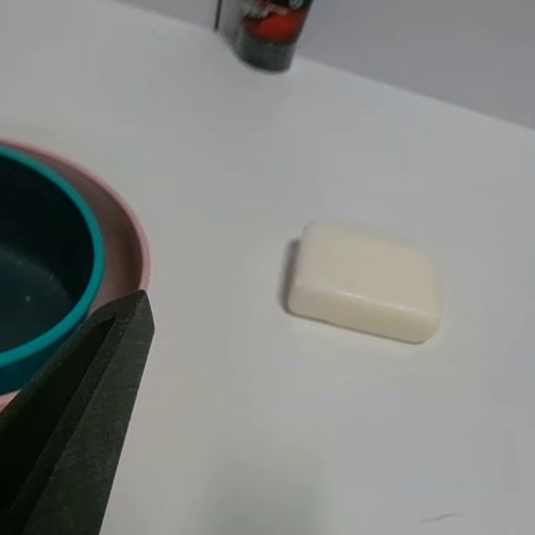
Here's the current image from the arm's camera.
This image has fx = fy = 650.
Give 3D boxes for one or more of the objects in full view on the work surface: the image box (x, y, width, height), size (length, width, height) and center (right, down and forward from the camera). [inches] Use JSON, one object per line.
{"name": "white soap bar", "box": [288, 223, 152, 120], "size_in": [3.3, 2.1, 1.1], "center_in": [2.2, 0.5, 14.9]}

